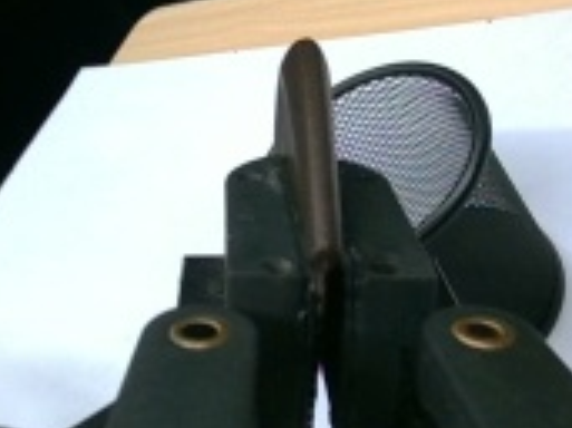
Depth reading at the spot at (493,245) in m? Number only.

0.271

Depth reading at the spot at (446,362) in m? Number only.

0.071

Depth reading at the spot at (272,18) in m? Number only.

0.574

